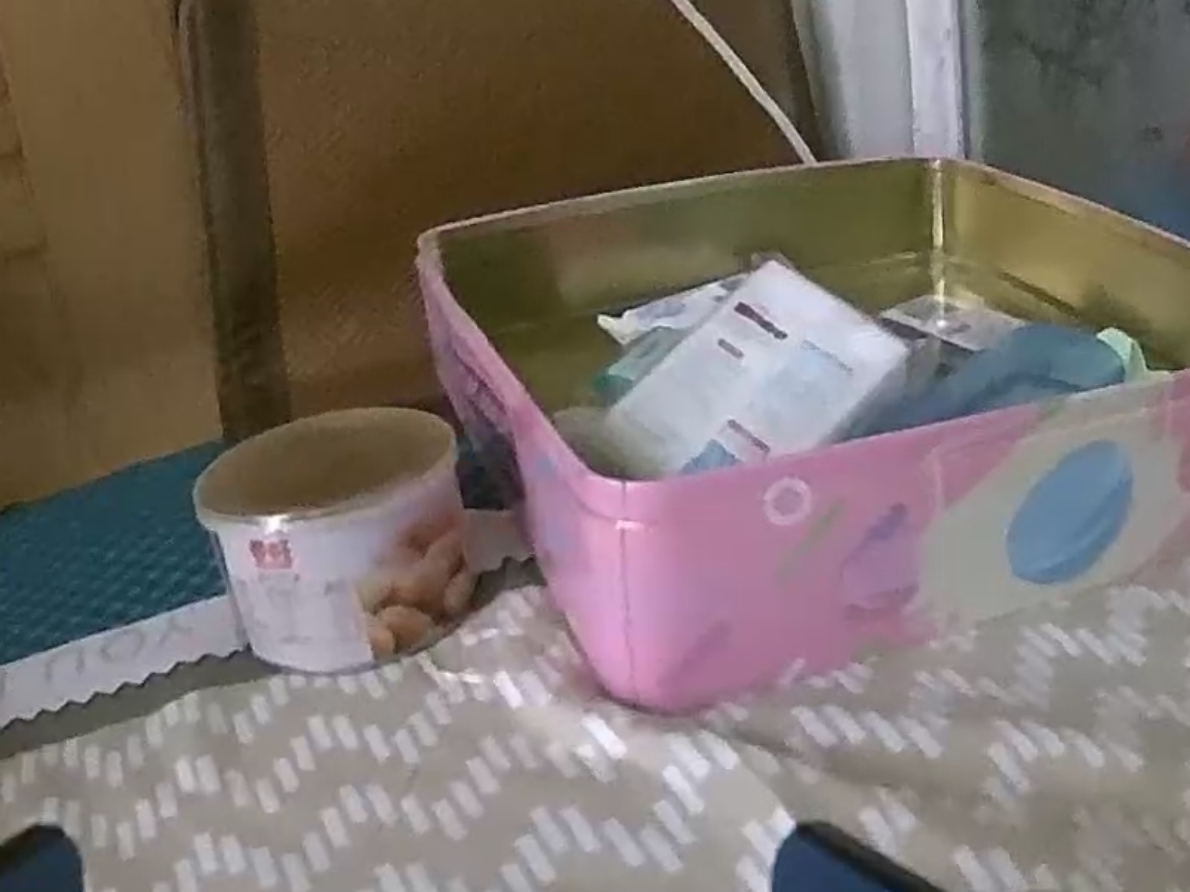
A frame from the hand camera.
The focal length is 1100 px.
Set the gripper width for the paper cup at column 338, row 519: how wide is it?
0.071 meters.

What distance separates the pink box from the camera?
0.265 meters.

